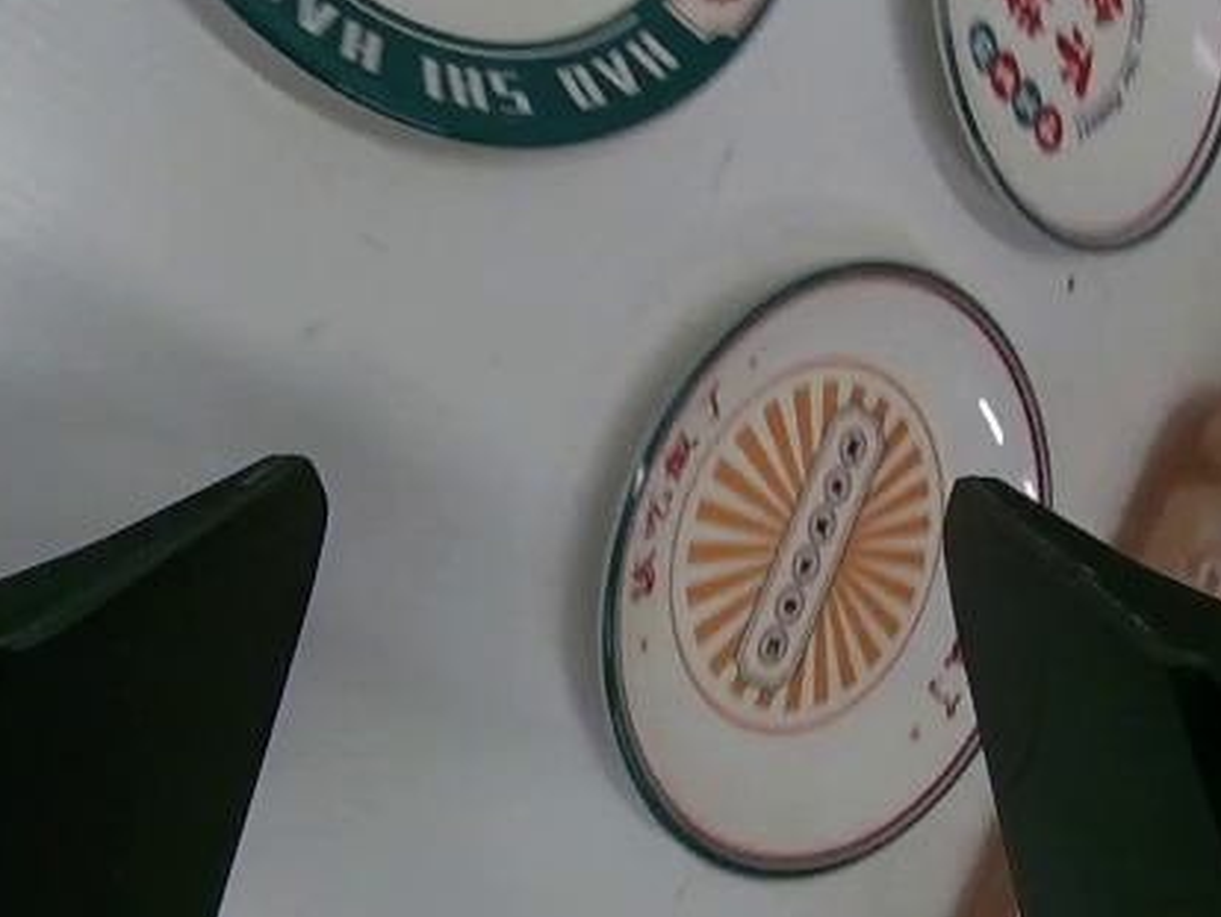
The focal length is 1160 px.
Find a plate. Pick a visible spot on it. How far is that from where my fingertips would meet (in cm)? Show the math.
Where the fingertips would meet: pixel (625, 491), depth ≈ 14.9 cm
Plate: pixel (780, 653), depth ≈ 37.7 cm
Ahead = object depth − fingertip depth = 37.7 − 14.9 = 22.8 cm
Right of the fingertips ≈ 4.1 cm
Down from the fingertips ≈ 7.8 cm
Straight-line distance = √(ahead² + right² + down²) = √(22.8² + 4.1² + 7.8²) = 24.4 cm
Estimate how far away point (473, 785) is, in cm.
31.4
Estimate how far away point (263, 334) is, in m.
0.27
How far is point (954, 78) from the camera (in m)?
0.37
